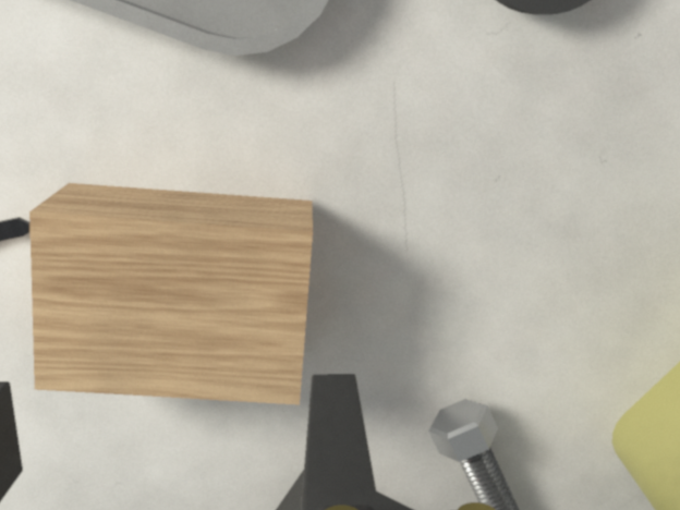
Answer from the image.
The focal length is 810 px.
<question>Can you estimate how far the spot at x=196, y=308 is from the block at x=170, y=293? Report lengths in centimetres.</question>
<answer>0.8 centimetres</answer>
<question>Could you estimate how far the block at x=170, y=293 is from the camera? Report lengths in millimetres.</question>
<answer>225 millimetres</answer>
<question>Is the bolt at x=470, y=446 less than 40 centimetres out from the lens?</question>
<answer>yes</answer>
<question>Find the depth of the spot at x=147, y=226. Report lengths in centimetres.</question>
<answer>21.9 centimetres</answer>
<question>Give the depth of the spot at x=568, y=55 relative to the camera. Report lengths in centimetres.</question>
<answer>24.7 centimetres</answer>
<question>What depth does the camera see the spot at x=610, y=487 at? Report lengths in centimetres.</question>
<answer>29.3 centimetres</answer>
